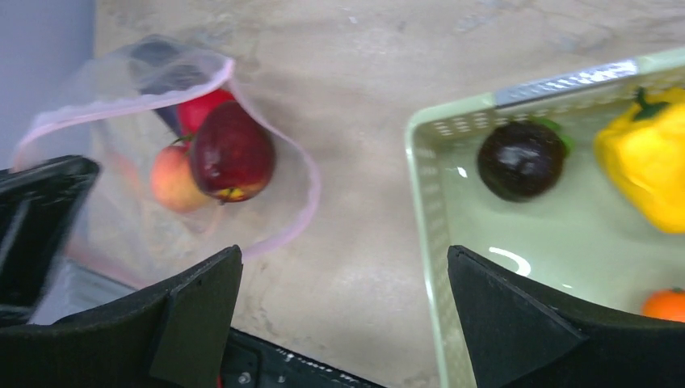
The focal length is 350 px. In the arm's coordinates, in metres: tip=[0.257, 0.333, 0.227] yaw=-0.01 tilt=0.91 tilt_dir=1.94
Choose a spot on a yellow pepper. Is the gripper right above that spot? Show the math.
Yellow pepper: pixel (640, 141)
Spot straight below the gripper: (418, 235)
Offset right in the image ≈ 0.138 m
Offset up in the image ≈ 0.063 m
Image right, in the arm's axes = (cos(yaw), sin(yaw)) = (cos(-0.01), sin(-0.01)) = (1.000, -0.010)
Image up, in the arm's axes = (-sin(yaw), cos(yaw)) = (0.010, 1.000)
Move = offset right × image right + offset up × image up = 0.138 × (1.000, -0.010) + 0.063 × (0.010, 1.000) = (0.139, 0.062) m
New position = tip + move = (0.257, 0.333) + (0.139, 0.062) = (0.396, 0.395) m
Length of the move = √(0.139² + 0.062²) = 0.152 m
Lined up (within 0.02 m)? 0.152 ≥ 0.02, so no
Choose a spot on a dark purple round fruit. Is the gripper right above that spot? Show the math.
Dark purple round fruit: pixel (522, 153)
Spot straight below the gripper: (418, 235)
Offset right in the image ≈ 0.071 m
Offset up in the image ≈ 0.060 m
Image right, in the arm's axes = (cos(yaw), sin(yaw)) = (cos(-0.01), sin(-0.01)) = (1.000, -0.010)
Image up, in the arm's axes = (-sin(yaw), cos(yaw)) = (0.010, 1.000)
Move = offset right × image right + offset up × image up = 0.071 × (1.000, -0.010) + 0.060 × (0.010, 1.000) = (0.072, 0.059) m
New position = tip + move = (0.257, 0.333) + (0.072, 0.059) = (0.329, 0.392) m
Length of the move = √(0.072² + 0.059²) = 0.093 m
Lined up (within 0.02 m)? 0.093 ≥ 0.02, so no
